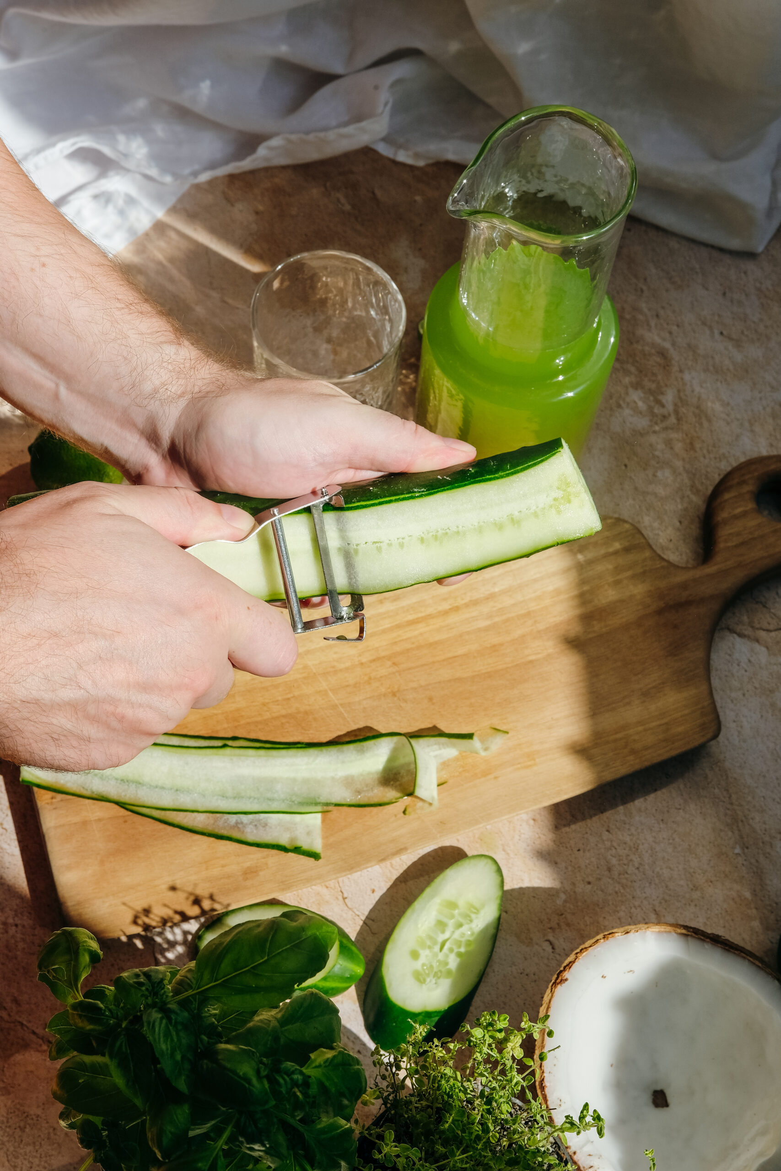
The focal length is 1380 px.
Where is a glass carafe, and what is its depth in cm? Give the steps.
Location: (530, 285)
Opposite edges: (490, 453), (569, 109)
Apparent span = sqrt((569 - 490)^2 + (453 - 109)^2) = 353 px
Real span ≈ 16.0 cm
Distance = focal length * real span / apparent span = 1380 * 16.0 / 353 = 62.5 cm
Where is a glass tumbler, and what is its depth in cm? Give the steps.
Location: (330, 324)
Opposite edges: (260, 283), (398, 363)
Apparent span = sqrt((398 - 260)^2 + (363 - 283)^2) = 160 px
Real span ≈ 8.5 cm
Distance = focal length * real span / apparent span = 1380 * 8.5 / 160 = 73.3 cm
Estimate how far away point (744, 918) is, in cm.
65.5
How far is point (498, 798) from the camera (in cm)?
64.2
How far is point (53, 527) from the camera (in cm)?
53.1
